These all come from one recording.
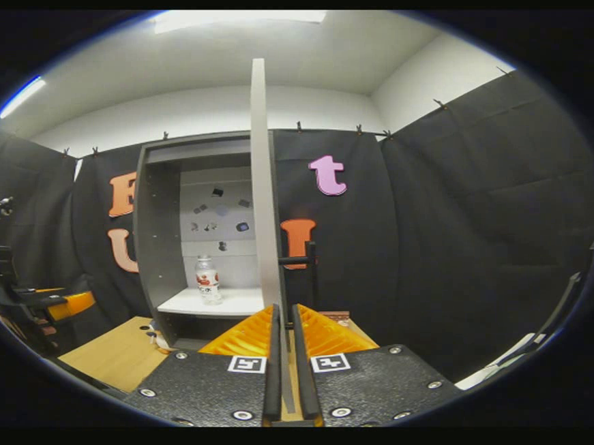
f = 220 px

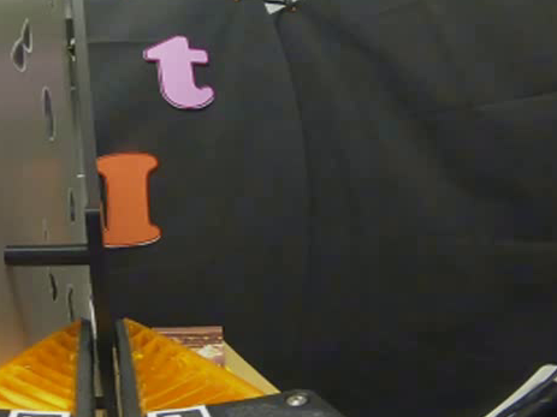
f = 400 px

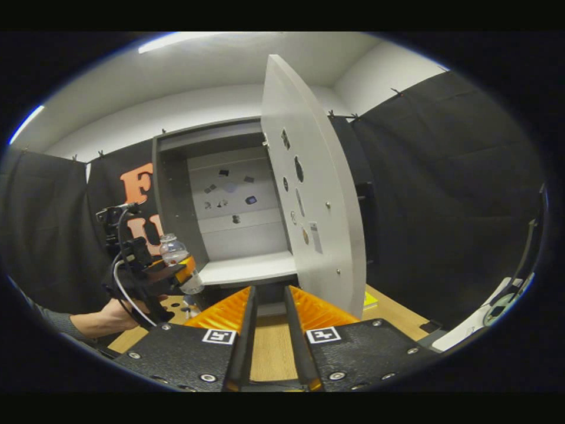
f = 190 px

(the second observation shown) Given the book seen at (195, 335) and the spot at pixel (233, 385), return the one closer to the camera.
spot at pixel (233, 385)

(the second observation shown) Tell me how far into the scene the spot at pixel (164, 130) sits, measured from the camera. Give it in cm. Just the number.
97.9

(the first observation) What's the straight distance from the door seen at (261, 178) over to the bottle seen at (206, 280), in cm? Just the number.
53.0

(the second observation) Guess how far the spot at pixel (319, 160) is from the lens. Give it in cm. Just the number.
116.2

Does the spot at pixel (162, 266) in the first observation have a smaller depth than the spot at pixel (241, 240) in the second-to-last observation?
Yes.

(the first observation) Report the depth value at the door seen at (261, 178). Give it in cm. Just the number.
17.5

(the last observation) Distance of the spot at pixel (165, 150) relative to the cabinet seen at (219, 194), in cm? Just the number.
36.5

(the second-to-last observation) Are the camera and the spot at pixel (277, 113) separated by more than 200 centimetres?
No.

